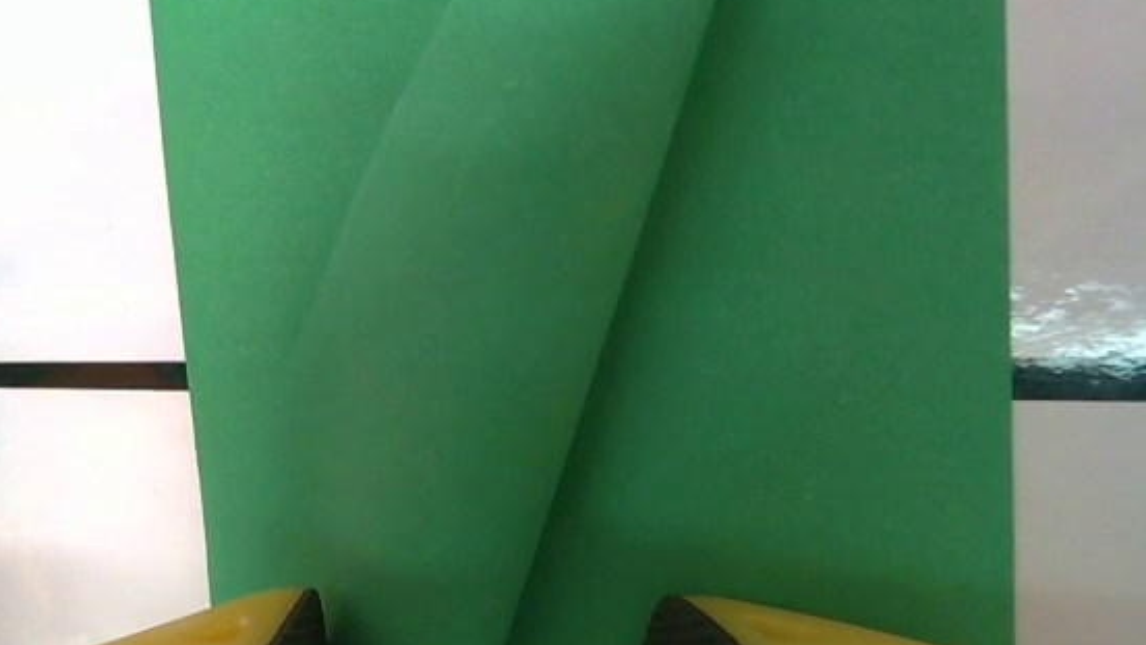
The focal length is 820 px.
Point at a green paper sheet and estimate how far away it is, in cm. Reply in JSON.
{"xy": [423, 125], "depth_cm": 8.2}
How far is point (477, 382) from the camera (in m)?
0.083
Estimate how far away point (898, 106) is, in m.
0.070
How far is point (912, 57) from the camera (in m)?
0.069
